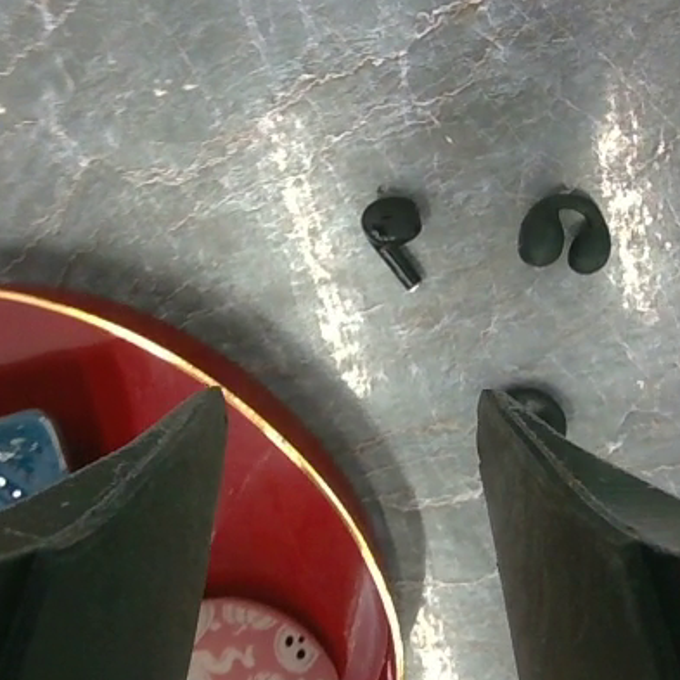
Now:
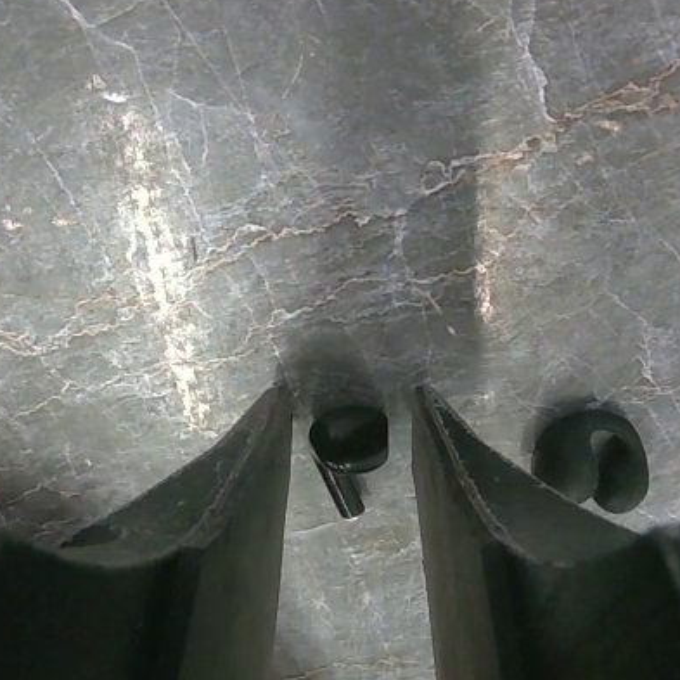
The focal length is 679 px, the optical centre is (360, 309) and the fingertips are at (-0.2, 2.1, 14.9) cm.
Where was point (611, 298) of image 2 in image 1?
[564, 102]
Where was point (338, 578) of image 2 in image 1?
[391, 352]
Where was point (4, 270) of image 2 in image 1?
[156, 125]
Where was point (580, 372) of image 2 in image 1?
[550, 166]
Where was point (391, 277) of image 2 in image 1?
[402, 103]
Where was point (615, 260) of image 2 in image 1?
[562, 71]
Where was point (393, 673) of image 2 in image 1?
[442, 439]
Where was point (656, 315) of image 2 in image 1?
[602, 113]
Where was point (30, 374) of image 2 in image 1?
[175, 199]
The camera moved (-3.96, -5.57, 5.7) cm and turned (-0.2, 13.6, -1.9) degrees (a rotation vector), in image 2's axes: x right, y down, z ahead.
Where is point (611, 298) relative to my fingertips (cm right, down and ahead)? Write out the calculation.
Match in image 1: (564, 102)
Lens distortion: small
With the camera's turn undone = (564, 102) rotated by (0.2, -13.6, 1.9) degrees = (404, 112)
Parallax in x = 404 - 611 = -207 px
Pixels from centre = 404 - 360 = 44 px
Depth = (focal length * move right - pixels from centre * move ahead) / parallax = (679 * (-3.96) - 44 * 5.7) / (-207) = (-2688.84 - 250.8) / (-207) = -2939.64 / (-207) = 14.2 cm
Right of the camera = (x - centre x) * depth / focal length = (611 - 360) * 14.2 / 679 = 5.2 cm
Down from the camera = (y - centre y) * depth / focal length = (298 - 309) * 14.2 / 679 = -0.2 cm
Offset = (right, down, depth) - fingertips = (5.2, -0.2, 14.2) - (-0.2, 2.1, 14.9) = (5.4, -2.3, -0.7) cm
Between the fingers? no
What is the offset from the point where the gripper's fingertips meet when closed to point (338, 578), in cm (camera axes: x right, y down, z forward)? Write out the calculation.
Match in image 1: (391, 352)
Lens distortion: small
With the camera's turn undone = (391, 352) rotated by (0.2, -13.6, 1.9) degrees = (227, 349)
Parallax in y = 349 - 578 = -229 px
Pixels from centre = 349 - 309 = 40 px
Depth = (focal length * move down - pixels from centre * move ahead) / parallax = (679 * (-5.57) - 40 * 5.7) / (-229) = (-3782.03 - 228) / (-229) = -4010.03 / (-229) = 17.5 cm
Right of the camera = (x - centre x) * depth / focal length = (338 - 360) * 17.5 / 679 = -0.6 cm
Down from the camera = (y - centre y) * depth / focal length = (578 - 309) * 17.5 / 679 = 6.9 cm
Offset = (right, down, depth) - fingertips = (-0.6, 6.9, 17.5) - (-0.2, 2.1, 14.9) = (-0.4, 4.8, 2.6) cm
Between the fingers? no
